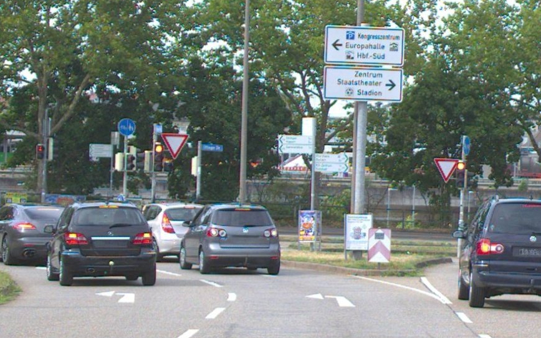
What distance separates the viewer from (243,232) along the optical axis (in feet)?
152

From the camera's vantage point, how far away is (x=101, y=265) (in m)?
39.4

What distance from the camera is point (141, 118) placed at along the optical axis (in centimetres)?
7492

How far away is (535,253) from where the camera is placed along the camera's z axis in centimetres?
3177

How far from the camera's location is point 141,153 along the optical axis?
75.1 m

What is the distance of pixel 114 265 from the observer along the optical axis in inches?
1553

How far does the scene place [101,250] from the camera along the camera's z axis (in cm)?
3932
